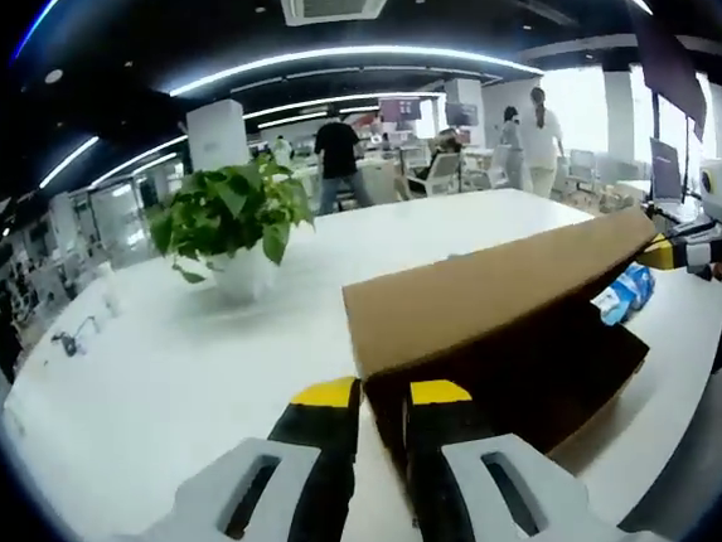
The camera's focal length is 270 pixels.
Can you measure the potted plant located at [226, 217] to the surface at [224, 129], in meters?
5.34
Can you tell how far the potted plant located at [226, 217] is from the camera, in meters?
0.42
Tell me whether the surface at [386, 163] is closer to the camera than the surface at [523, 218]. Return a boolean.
False
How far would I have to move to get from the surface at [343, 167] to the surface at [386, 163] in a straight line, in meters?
0.59
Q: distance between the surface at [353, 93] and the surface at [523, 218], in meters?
6.21
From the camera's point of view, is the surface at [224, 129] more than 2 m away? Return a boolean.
True
